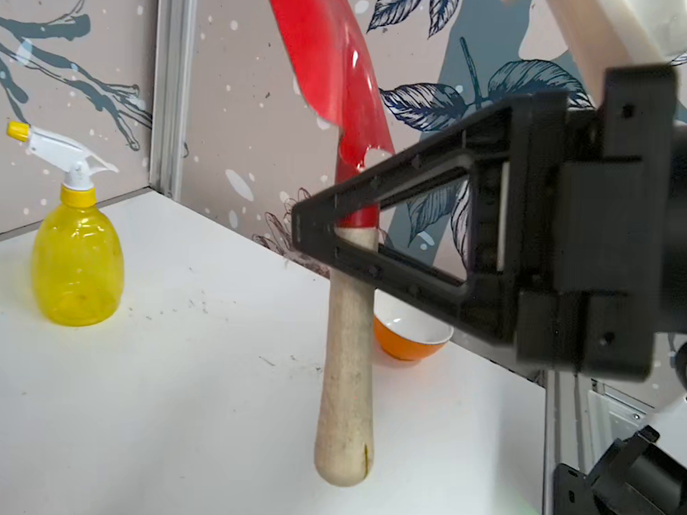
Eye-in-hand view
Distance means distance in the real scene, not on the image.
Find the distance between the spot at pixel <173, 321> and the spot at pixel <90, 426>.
approximately 0.166 meters
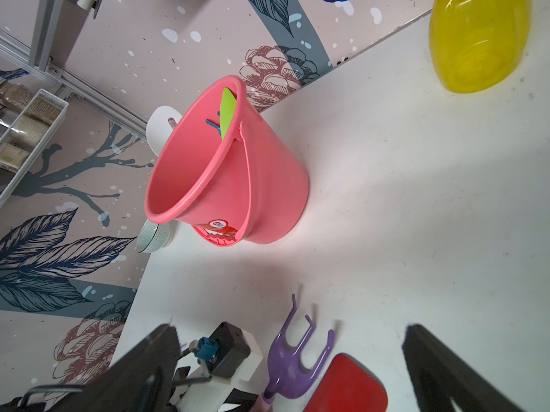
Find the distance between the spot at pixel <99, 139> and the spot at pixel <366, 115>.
approximately 0.785 meters
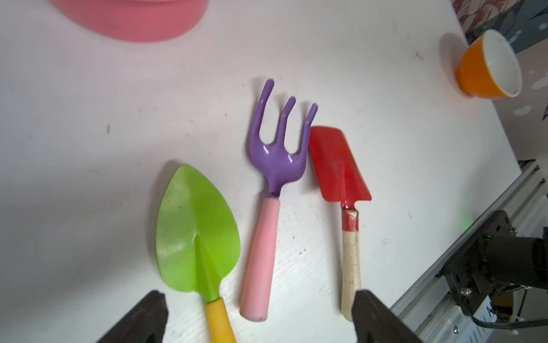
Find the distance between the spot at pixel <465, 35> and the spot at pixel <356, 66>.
approximately 0.432 meters
